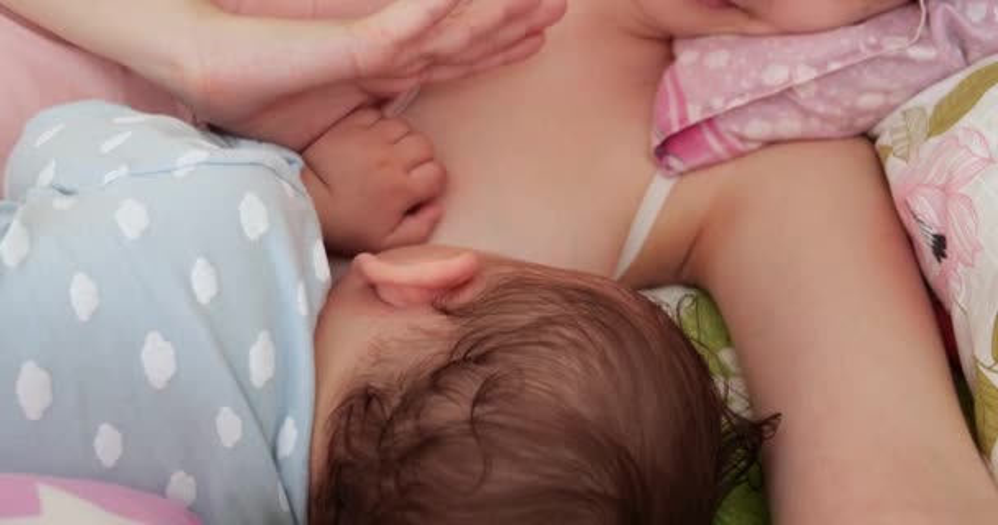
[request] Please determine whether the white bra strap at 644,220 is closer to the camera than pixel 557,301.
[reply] no
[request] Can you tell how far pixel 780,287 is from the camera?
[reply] 715 mm
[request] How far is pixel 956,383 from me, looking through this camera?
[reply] 682 mm
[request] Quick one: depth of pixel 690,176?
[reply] 778 mm
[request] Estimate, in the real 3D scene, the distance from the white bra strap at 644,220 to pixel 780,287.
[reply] 89 mm
